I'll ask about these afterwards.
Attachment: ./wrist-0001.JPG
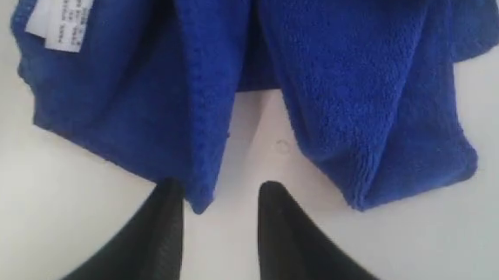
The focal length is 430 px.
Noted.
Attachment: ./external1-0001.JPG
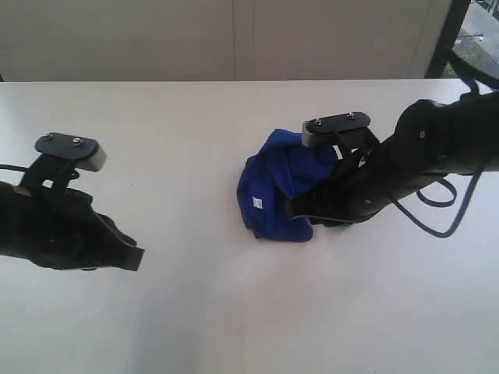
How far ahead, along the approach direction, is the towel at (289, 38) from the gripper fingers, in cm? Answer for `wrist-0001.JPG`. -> 5.3 centimeters
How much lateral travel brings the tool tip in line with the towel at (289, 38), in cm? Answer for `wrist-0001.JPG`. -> right: 2.7 centimeters
